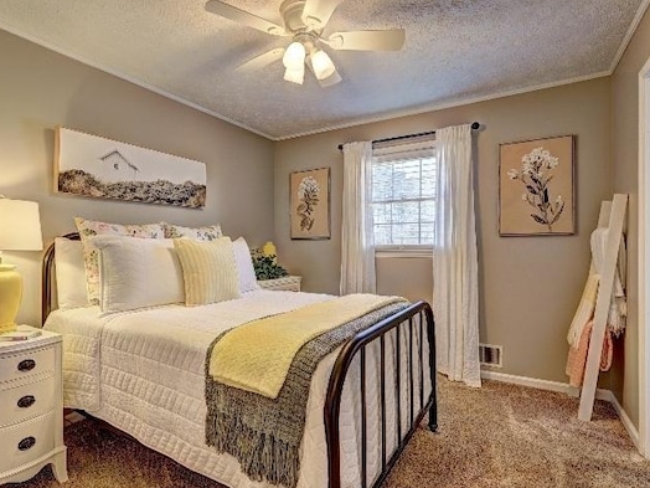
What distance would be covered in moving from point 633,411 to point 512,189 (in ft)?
5.47

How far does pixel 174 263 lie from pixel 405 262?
2151 mm

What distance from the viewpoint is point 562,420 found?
2512mm

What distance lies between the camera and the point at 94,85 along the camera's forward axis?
8.22 ft

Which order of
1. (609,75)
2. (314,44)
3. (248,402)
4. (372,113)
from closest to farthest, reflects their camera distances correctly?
(248,402) → (314,44) → (609,75) → (372,113)

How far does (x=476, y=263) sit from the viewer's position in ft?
10.6

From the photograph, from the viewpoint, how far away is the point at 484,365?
10.7 feet

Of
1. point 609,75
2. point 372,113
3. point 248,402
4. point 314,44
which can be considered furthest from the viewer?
point 372,113

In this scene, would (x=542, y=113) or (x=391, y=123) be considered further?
(x=391, y=123)

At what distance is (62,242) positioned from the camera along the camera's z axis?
2.19m

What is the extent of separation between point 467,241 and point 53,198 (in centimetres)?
304

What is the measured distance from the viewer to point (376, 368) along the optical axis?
1.59 m

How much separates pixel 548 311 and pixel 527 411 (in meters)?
0.82

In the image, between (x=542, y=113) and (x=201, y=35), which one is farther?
(x=542, y=113)

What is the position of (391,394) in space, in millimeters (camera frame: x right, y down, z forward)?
(299, 687, 1740)

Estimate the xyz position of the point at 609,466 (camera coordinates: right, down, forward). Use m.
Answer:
(1.44, 1.13, 2.00)

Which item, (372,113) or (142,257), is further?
(372,113)

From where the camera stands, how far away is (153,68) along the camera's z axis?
2.59 m

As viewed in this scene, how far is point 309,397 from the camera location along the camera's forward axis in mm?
1236

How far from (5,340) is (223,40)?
6.46ft

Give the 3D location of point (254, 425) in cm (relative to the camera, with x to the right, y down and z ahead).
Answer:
(-25, 65, 133)

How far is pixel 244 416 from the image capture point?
1.35 m

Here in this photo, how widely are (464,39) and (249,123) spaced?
85.7 inches
